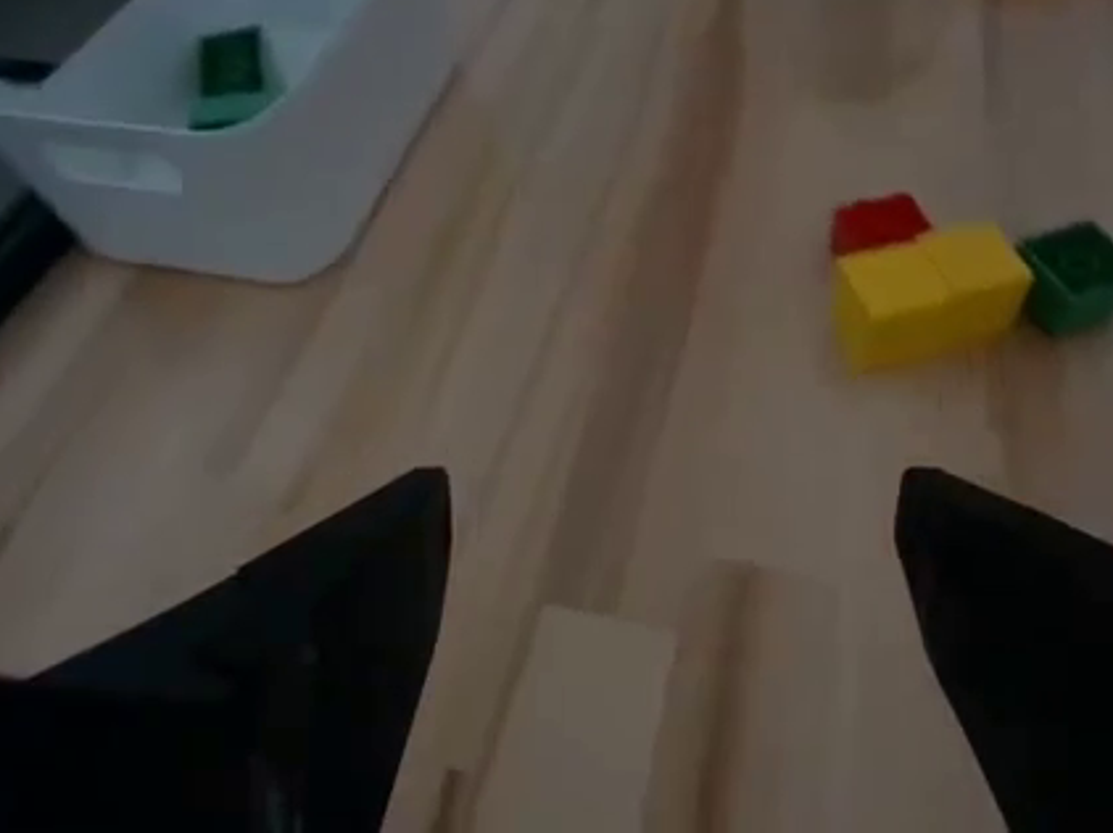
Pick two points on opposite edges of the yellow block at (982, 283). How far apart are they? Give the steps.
Physical size ≈ 4.0 cm
Edge pixels: (966, 225), (997, 334)
Size in the image = √((997 − 966)² + (334 − 225)²) = 113 px
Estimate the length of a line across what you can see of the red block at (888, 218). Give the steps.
Physical size ≈ 3.4 cm
Edge pixels: (833, 231), (920, 212)
Size in the image = √((920 − 833)² + (231 − 212)²) = 89 px
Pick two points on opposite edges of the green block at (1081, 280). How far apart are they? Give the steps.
Physical size ≈ 3.8 cm
Edge pixels: (1063, 227), (1096, 324)
Size in the image = √((1096 − 1063)² + (324 − 227)²) = 102 px
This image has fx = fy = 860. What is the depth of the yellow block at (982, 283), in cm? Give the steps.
Distance from the camera = focal length × physical size / size in the image = 860 × 4.0 / 113 = 30.4 cm
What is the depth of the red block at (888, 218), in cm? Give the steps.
Distance from the camera = focal length × physical size / size in the image = 860 × 3.4 / 89 = 32.9 cm
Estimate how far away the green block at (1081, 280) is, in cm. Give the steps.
Distance from the camera = focal length × physical size / size in the image = 860 × 3.8 / 102 = 32.0 cm
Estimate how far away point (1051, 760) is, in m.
0.077
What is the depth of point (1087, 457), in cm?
27.9
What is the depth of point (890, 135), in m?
0.387
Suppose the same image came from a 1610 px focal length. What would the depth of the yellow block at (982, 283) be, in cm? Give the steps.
Distance from the camera = focal length × physical size / size in the image = 1610 × 4.0 / 113 = 57.0 cm
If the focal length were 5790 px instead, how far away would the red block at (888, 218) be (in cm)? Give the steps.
Distance from the camera = focal length × physical size / size in the image = 5790 × 3.4 / 89 = 221.2 cm
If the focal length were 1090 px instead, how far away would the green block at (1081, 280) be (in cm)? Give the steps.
Distance from the camera = focal length × physical size / size in the image = 1090 × 3.8 / 102 = 40.6 cm
